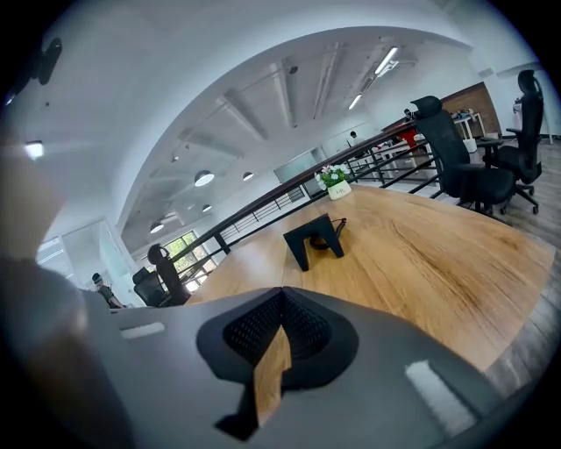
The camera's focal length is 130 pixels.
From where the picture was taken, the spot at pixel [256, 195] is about 6.51 m away.
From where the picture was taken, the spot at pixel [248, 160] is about 5.83 m away.
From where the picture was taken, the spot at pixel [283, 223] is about 0.90 m away.
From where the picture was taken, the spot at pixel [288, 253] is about 0.48 m away.
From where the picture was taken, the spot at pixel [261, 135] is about 4.94 m away.
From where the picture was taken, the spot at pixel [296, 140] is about 5.33 m away.
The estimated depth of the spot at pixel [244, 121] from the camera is 3.48 m.
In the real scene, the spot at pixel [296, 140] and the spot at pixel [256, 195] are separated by 3.23 m, point to point.
